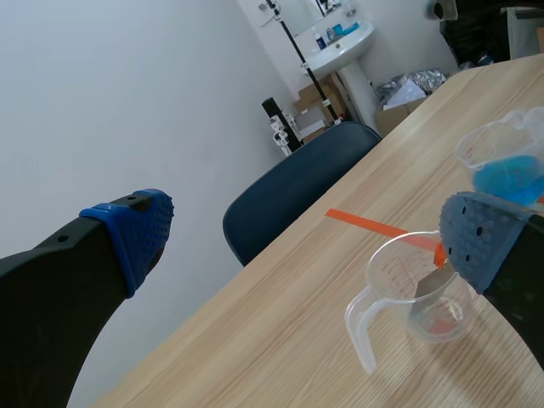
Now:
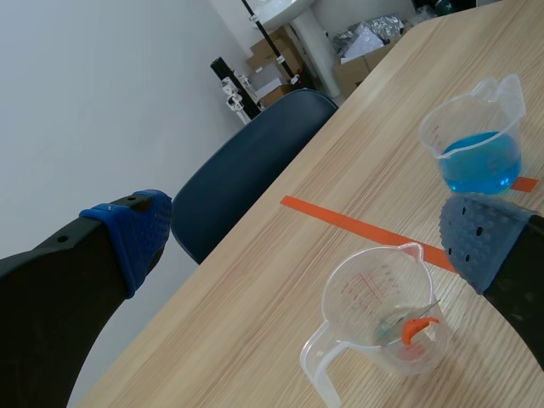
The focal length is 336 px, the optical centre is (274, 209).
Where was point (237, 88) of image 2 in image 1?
[284, 126]
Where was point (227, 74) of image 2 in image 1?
[276, 112]
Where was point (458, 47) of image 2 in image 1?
[495, 91]
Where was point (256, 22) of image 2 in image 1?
[307, 69]
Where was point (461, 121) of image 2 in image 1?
[493, 145]
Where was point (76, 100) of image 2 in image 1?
[147, 123]
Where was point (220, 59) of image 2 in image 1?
[271, 98]
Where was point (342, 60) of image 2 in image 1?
[385, 107]
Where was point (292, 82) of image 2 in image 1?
[336, 124]
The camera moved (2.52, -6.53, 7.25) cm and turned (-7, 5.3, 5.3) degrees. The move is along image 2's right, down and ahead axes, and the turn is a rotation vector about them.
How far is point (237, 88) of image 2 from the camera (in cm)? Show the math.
Match in image 1: (284, 126)
Lens distortion: small
With the camera's turn undone = (284, 126) rotated by (7, -5.3, -5.3) degrees = (243, 81)
Disparity in y = 81 - 88 = -7 px, too small to triangulate
Estimated depth ≈ 188.7 cm
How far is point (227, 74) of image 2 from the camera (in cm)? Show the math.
Match in image 1: (276, 112)
Lens distortion: small
With the camera's turn undone = (276, 112) rotated by (7, -5.3, -5.3) degrees = (233, 67)
Disparity in y = 67 - 74 = -7 px, too small to triangulate
Estimated depth ≈ 183.8 cm
